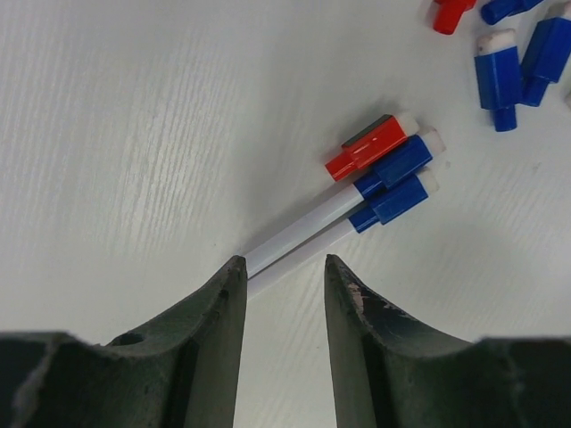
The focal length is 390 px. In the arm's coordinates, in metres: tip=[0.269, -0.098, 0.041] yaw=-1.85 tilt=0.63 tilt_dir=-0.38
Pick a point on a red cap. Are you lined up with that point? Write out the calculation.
Red cap: pixel (445, 17)
Spot straight below the gripper: (280, 237)
Offset right in the image ≈ 0.065 m
Offset up in the image ≈ 0.093 m
Image right, in the arm's axes = (cos(yaw), sin(yaw)) = (cos(-1.85), sin(-1.85)) = (-0.276, -0.961)
Image up, in the arm's axes = (-sin(yaw), cos(yaw)) = (0.961, -0.276)
Move = offset right × image right + offset up × image up = 0.065 × (-0.276, -0.961) + 0.093 × (0.961, -0.276) = (0.071, -0.088) m
New position = tip + move = (0.269, -0.098) + (0.071, -0.088) = (0.340, -0.186) m
Distance to move = √(0.071² + (-0.088)²) = 0.113 m
Lined up (within 0.02 m)? 0.113 ≥ 0.02, so no
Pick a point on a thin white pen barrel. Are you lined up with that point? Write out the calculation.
Thin white pen barrel: pixel (310, 223)
Spot straight below the gripper: (280, 237)
Offset right in the image ≈ 0.014 m
Offset up in the image ≈ 0.006 m
Image right, in the arm's axes = (cos(yaw), sin(yaw)) = (cos(-1.85), sin(-1.85)) = (-0.276, -0.961)
Image up, in the arm's axes = (-sin(yaw), cos(yaw)) = (0.961, -0.276)
Move = offset right × image right + offset up × image up = 0.014 × (-0.276, -0.961) + 0.006 × (0.961, -0.276) = (0.002, -0.015) m
New position = tip + move = (0.269, -0.098) + (0.002, -0.015) = (0.271, -0.113) m
Distance to move = √(0.002² + (-0.015)²) = 0.015 m
Lined up (within 0.02 m)? 0.015 < 0.02, so yes
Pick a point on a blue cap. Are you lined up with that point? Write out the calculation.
Blue cap: pixel (398, 200)
Spot straight below the gripper: (280, 237)
Offset right in the image ≈ 0.051 m
Offset up in the image ≈ 0.019 m
Image right, in the arm's axes = (cos(yaw), sin(yaw)) = (cos(-1.85), sin(-1.85)) = (-0.276, -0.961)
Image up, in the arm's axes = (-sin(yaw), cos(yaw)) = (0.961, -0.276)
Move = offset right × image right + offset up × image up = 0.051 × (-0.276, -0.961) + 0.019 × (0.961, -0.276) = (0.004, -0.054) m
New position = tip + move = (0.269, -0.098) + (0.004, -0.054) = (0.273, -0.152) m
Distance to move = √(0.004² + (-0.054)²) = 0.054 m
Lined up (within 0.02 m)? 0.054 ≥ 0.02, so no
